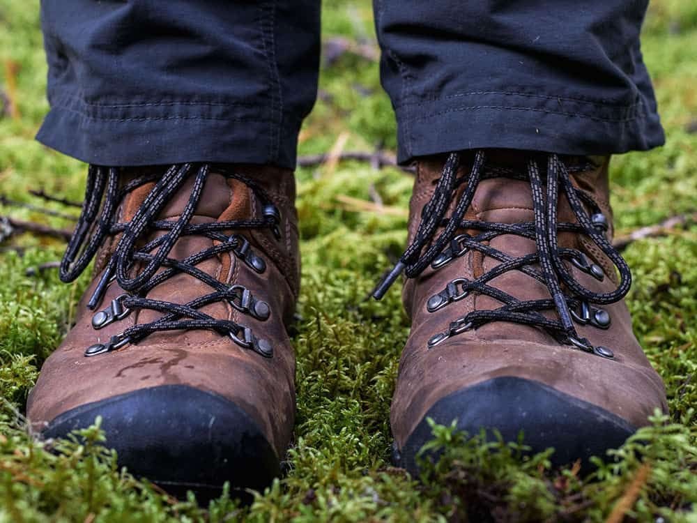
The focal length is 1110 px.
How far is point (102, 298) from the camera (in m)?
0.541
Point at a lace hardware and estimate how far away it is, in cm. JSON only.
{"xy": [451, 331], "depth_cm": 50.6}
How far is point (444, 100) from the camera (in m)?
0.541
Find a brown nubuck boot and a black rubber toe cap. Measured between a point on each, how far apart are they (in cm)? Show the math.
Brown nubuck boot: at (180, 323), depth ≈ 50.4 cm
Black rubber toe cap: at (525, 417), depth ≈ 44.4 cm
Gap across the image ≈ 15.1 cm
Depth gap = 50.4 - 44.4 = 6.0 cm
Straight-line distance = sqrt(gap across the image^2 + depth gap^2) = sqrt(15.1^2 + 6.0^2) = 16.2 cm
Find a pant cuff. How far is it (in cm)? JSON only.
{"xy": [525, 125], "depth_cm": 52.9}
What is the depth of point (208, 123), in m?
0.541
